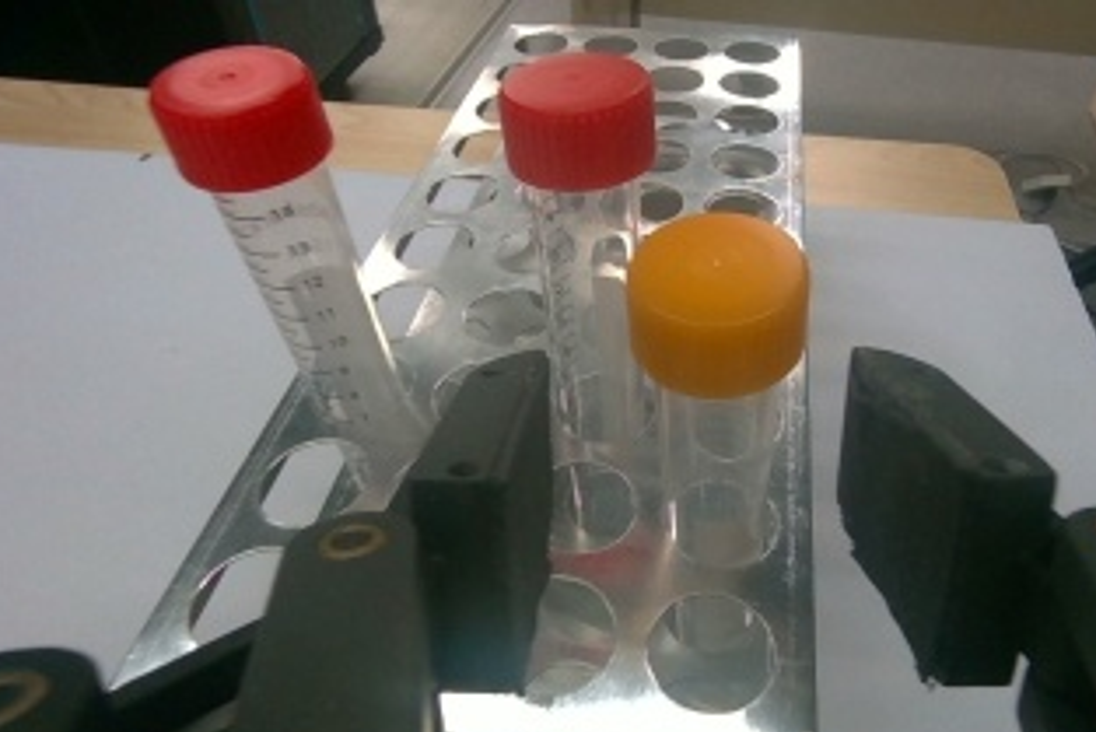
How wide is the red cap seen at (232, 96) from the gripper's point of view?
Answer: 20 mm.
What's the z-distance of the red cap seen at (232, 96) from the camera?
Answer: 98 mm.
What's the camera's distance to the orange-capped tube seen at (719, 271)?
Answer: 84 mm.
